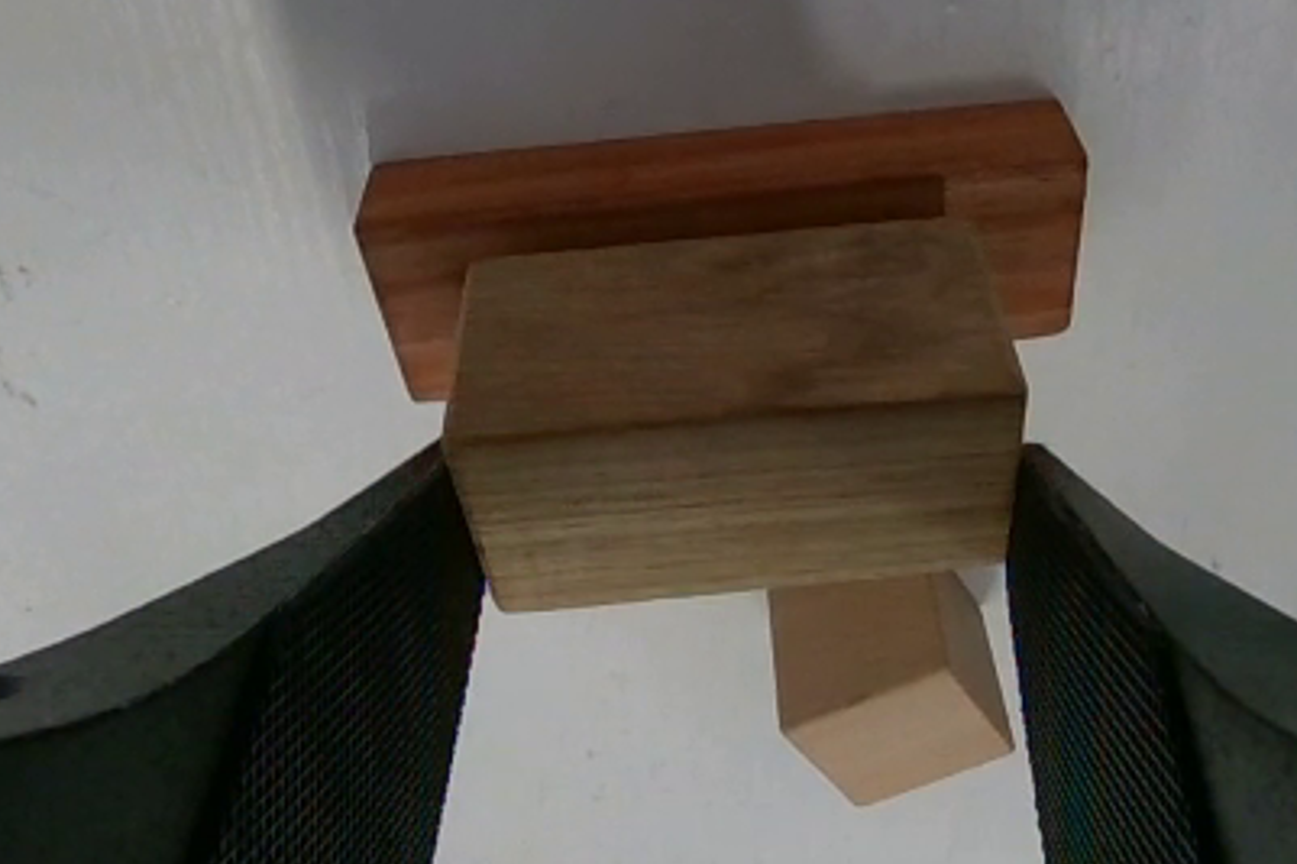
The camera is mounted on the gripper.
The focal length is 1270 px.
[request] Would a 5 centimeters slot accommodate the small tan block at <732, 412> widthwise?
A: No B: Yes
[reply] B: Yes
[request] Compute the real length of the small tan block at <732, 412>.
A: 5.7 centimeters B: 12.0 centimeters C: 2.7 centimeters
[reply] A: 5.7 centimeters
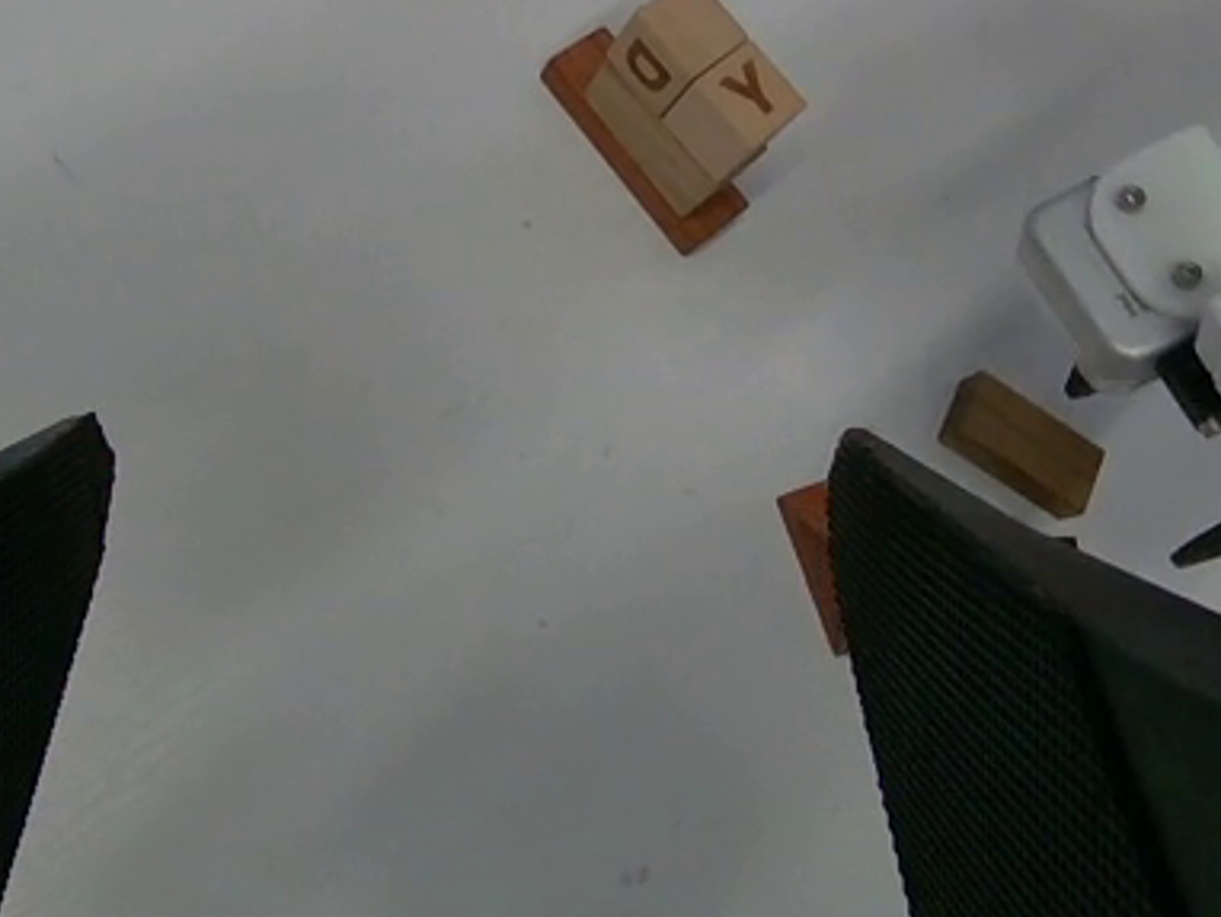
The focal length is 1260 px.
[request] Compute the real length of the tan block at <682, 33>.
A: 2.6 centimeters B: 4.0 centimeters
[reply] B: 4.0 centimeters
